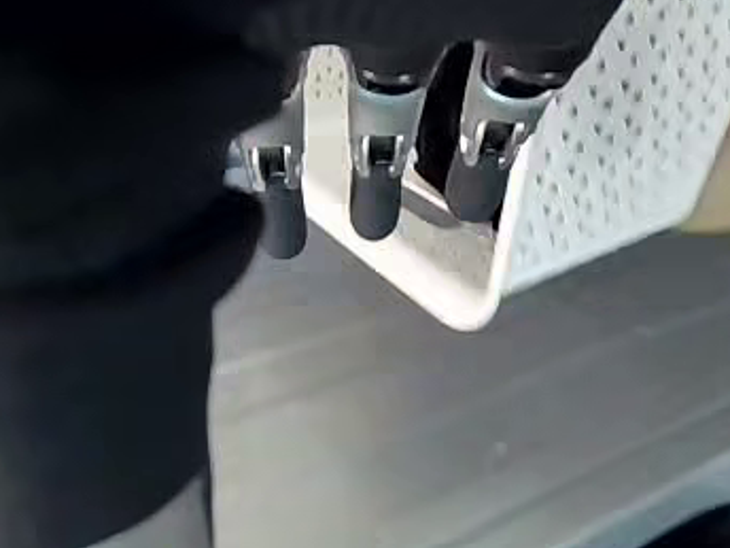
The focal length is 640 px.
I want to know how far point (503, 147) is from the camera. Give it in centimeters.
approximately 15.7 centimeters

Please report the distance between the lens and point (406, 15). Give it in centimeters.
approximately 7.4 centimeters

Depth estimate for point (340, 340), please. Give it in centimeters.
approximately 49.6 centimeters

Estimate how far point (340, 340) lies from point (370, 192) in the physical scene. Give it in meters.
approximately 0.323 meters

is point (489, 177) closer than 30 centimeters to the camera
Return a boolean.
true

